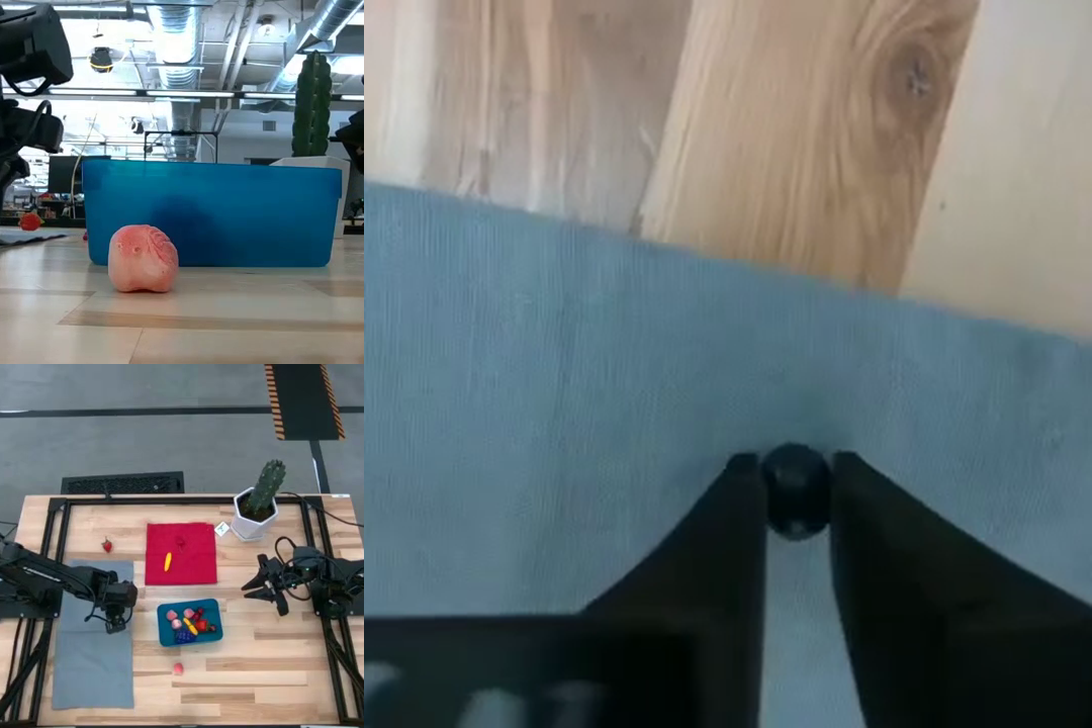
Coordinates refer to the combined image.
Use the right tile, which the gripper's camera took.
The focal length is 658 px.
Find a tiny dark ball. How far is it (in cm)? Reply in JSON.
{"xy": [791, 486], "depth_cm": 10.6}
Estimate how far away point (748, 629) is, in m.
0.069
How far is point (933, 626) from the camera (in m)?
0.061
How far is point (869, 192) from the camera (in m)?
0.109
